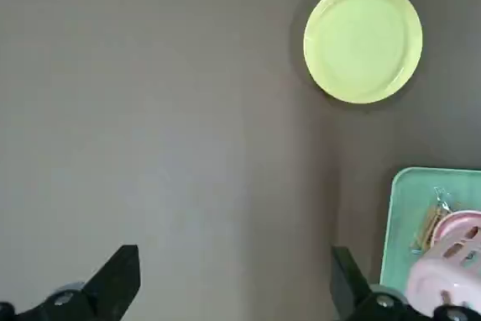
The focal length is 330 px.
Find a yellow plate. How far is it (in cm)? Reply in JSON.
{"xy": [363, 31], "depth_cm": 51.7}
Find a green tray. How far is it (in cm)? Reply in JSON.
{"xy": [479, 189], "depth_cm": 54.9}
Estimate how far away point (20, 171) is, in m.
0.564
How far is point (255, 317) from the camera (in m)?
0.593
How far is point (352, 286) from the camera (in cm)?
10.7
